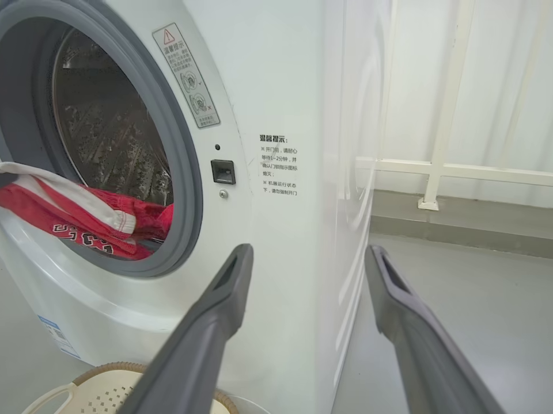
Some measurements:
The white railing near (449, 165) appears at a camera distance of 87 cm.
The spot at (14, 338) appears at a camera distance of 70 cm.
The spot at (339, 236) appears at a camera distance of 28 cm.
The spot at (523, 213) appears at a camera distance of 89 cm.
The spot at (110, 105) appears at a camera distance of 57 cm.
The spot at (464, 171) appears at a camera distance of 86 cm.
